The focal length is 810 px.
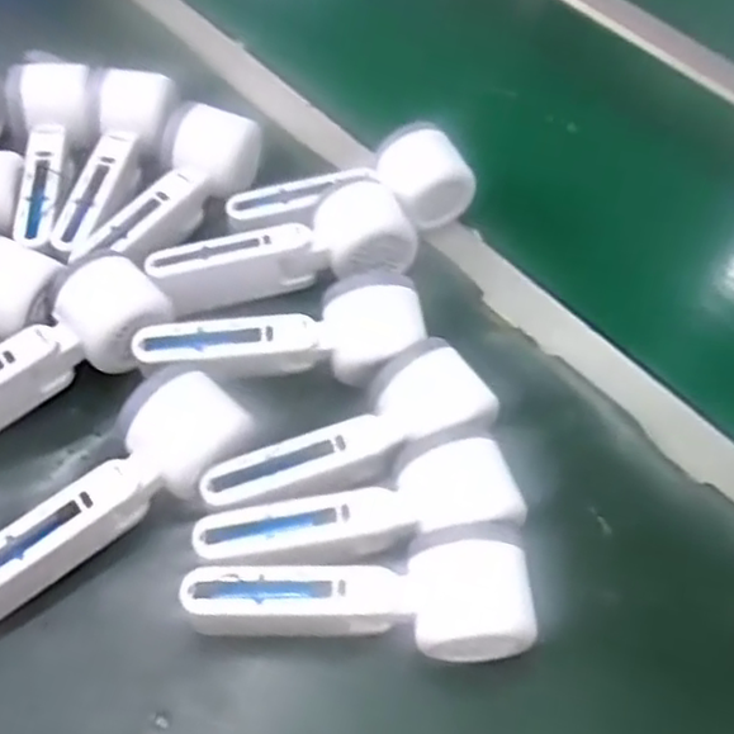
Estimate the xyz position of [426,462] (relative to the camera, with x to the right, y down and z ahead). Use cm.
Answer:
(3.1, 5.0, 42.9)

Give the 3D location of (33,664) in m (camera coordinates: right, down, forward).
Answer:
(-0.163, 0.146, 0.396)

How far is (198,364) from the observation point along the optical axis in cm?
44.7

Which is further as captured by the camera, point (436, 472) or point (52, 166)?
point (52, 166)

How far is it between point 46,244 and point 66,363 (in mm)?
84

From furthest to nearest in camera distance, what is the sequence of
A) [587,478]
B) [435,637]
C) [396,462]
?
[587,478], [396,462], [435,637]

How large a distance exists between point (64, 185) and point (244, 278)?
13.5cm

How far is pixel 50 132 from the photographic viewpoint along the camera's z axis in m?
0.534

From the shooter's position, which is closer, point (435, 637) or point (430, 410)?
point (435, 637)

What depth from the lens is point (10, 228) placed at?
498 millimetres

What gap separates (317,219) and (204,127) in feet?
0.335

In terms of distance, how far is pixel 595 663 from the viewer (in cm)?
42.8

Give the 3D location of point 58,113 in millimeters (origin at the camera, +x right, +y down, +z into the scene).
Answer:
(-211, -173, 546)

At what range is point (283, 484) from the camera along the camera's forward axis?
0.419 metres

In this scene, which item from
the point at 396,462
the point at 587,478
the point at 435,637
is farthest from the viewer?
the point at 587,478

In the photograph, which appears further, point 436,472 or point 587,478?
point 587,478

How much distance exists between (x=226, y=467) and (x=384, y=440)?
0.085 m

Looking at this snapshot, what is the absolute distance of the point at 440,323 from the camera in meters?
0.519

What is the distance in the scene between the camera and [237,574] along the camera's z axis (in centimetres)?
38.7

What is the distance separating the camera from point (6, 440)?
1.503 feet

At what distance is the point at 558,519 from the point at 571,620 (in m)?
0.056

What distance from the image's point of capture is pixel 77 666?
1.308 feet

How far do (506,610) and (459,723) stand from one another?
61 mm
